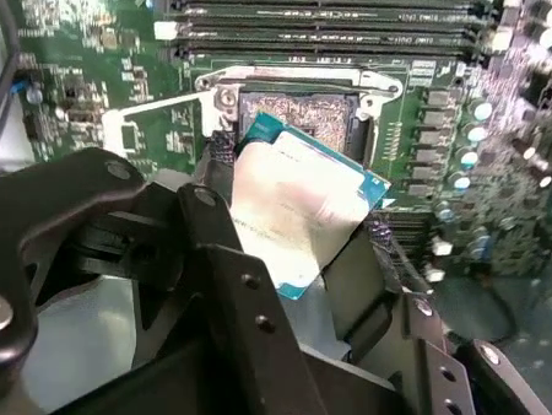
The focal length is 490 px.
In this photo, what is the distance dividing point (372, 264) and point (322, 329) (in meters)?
0.148

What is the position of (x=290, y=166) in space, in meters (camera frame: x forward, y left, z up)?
(0.140, -0.004, 0.012)

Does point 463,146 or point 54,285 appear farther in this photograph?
point 463,146

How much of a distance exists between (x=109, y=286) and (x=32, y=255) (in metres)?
0.230

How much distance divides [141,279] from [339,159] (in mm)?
67

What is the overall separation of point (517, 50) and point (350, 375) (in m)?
0.212

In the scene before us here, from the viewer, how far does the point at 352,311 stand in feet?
0.443

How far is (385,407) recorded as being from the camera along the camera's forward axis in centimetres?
8.5

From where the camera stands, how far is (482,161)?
10.65 inches

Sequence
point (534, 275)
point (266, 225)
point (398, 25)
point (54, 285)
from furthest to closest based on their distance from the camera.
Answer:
1. point (534, 275)
2. point (398, 25)
3. point (266, 225)
4. point (54, 285)

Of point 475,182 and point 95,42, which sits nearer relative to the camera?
point 95,42

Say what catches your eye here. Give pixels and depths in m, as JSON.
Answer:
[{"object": "cpu", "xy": [295, 206], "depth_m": 0.146}]

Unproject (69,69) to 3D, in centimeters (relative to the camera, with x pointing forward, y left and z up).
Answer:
(24.1, 10.3, 6.8)

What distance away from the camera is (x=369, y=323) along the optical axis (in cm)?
12.7

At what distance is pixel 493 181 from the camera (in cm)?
27.7

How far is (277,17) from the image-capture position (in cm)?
22.7

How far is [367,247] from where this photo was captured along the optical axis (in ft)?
0.469

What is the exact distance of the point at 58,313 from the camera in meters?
0.272
